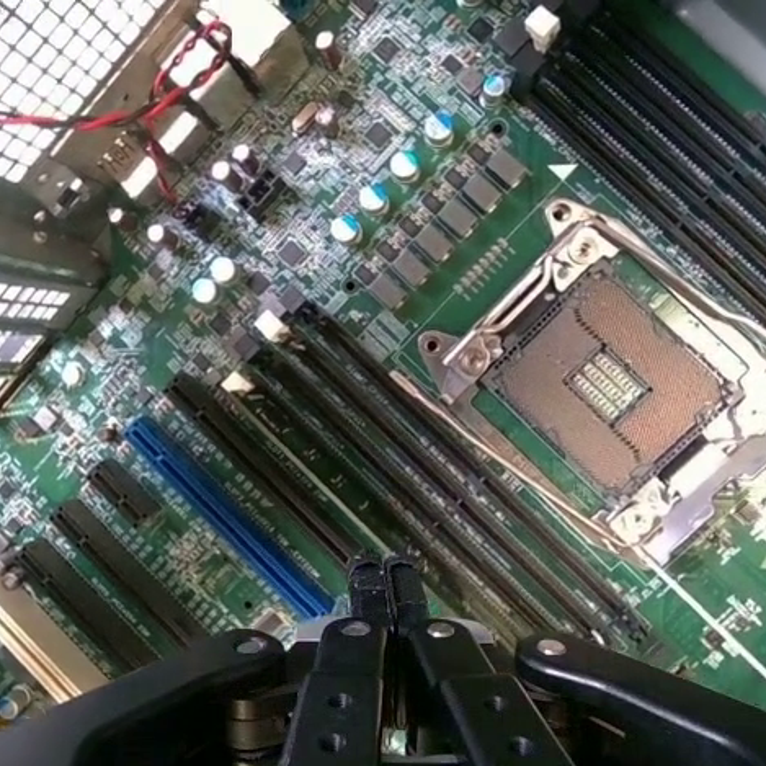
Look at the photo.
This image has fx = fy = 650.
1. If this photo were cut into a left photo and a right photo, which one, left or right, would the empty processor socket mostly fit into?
right
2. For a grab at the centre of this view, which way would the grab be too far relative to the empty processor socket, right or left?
left
